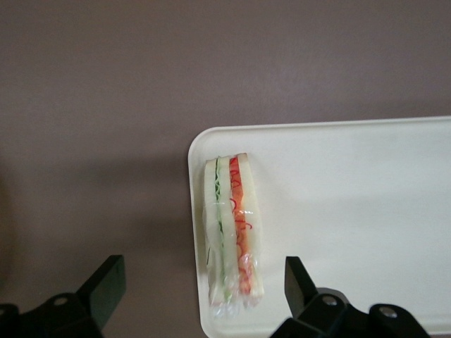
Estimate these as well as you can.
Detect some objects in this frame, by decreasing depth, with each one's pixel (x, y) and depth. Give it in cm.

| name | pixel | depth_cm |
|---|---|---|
| white tray | [365, 206] | 31.1 |
| wrapped sandwich | [232, 225] | 24.8 |

